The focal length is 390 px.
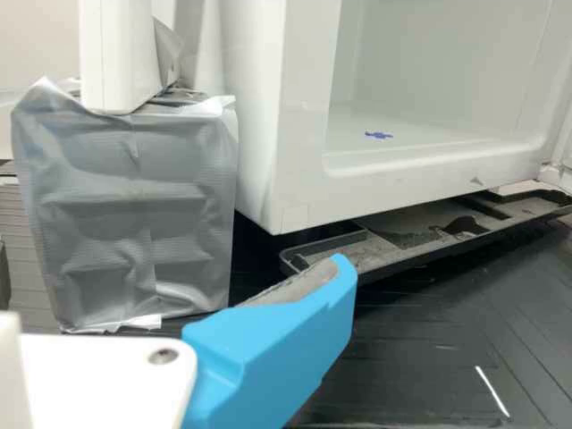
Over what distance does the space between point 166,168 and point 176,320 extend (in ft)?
0.284

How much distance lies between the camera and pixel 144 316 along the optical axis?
0.211 m

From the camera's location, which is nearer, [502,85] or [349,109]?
[502,85]

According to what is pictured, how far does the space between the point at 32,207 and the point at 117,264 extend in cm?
4.5

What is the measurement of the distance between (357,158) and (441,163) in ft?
0.233

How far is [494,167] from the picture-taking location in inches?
13.09

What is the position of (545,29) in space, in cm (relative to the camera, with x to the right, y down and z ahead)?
(22.5, -16.3, 34.5)

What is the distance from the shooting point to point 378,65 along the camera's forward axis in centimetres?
50.2

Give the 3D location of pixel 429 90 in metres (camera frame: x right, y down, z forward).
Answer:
(0.159, -0.141, 0.448)

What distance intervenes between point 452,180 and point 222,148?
19.8 centimetres

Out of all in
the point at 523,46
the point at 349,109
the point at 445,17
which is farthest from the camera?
the point at 349,109

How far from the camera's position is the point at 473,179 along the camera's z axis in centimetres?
32.0

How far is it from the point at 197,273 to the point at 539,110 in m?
0.340

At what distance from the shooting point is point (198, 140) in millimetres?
183

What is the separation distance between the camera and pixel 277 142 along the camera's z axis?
0.667 feet

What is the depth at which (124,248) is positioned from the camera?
0.194 m

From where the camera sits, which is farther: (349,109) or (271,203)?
(349,109)

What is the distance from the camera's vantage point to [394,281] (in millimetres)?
261

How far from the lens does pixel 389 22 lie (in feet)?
1.573

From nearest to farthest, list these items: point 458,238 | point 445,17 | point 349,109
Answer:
point 458,238 < point 445,17 < point 349,109

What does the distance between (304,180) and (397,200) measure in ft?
0.285

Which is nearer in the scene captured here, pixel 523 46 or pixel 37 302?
pixel 37 302

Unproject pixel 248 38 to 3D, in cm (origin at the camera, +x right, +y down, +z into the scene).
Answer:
(-2.1, -9.1, 20.3)
